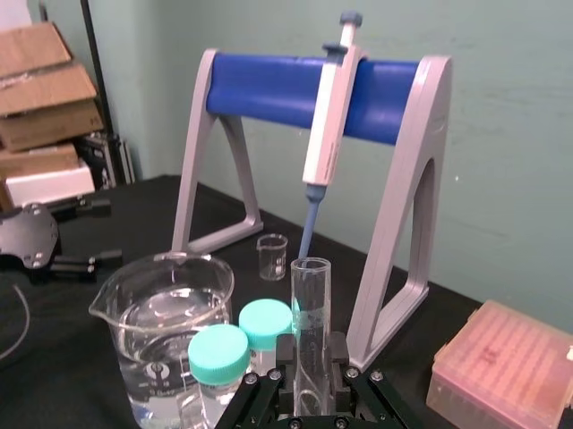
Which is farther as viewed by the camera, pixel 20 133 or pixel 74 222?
pixel 20 133

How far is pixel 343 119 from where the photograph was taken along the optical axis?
0.311 m

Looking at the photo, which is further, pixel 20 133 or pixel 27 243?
pixel 20 133

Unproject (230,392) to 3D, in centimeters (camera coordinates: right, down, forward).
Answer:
(-3.3, 9.7, 19.7)

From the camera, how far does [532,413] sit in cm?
24.3

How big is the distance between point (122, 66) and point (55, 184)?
589 mm

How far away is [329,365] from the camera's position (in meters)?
0.154

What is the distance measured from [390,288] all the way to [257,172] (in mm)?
699

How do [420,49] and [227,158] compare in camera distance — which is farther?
[227,158]

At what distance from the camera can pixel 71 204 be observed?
37.2 centimetres

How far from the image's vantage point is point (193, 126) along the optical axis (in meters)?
0.450

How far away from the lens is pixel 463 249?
0.712m

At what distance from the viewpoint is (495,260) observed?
0.674 m

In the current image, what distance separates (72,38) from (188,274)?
2020 mm

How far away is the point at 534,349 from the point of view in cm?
29.6

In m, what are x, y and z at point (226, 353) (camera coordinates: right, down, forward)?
(-0.035, 0.074, 0.195)

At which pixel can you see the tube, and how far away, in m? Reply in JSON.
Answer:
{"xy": [311, 308], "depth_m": 0.151}

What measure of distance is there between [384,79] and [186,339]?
256mm
